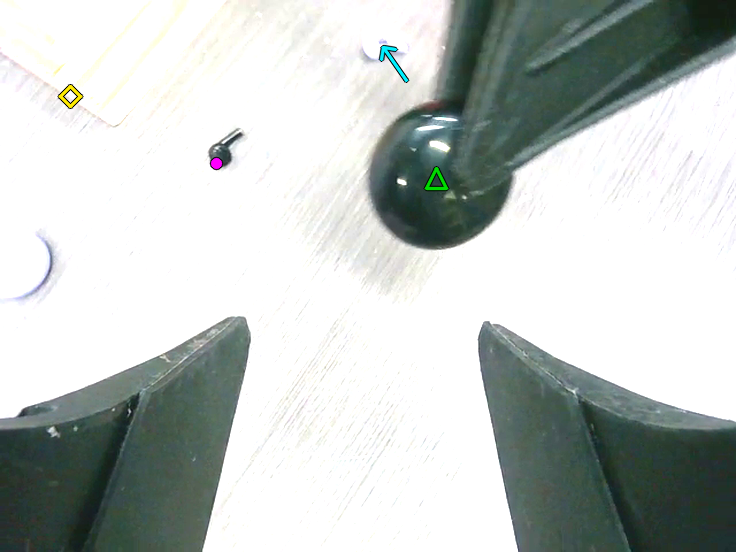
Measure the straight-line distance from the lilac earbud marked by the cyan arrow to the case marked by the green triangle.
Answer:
24.5 cm
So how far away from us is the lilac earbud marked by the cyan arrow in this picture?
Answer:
33.5 cm
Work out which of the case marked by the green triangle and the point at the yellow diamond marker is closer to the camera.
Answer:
the case marked by the green triangle
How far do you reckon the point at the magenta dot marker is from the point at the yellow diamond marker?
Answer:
12.9 cm
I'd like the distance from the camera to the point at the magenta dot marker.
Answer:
32.9 cm
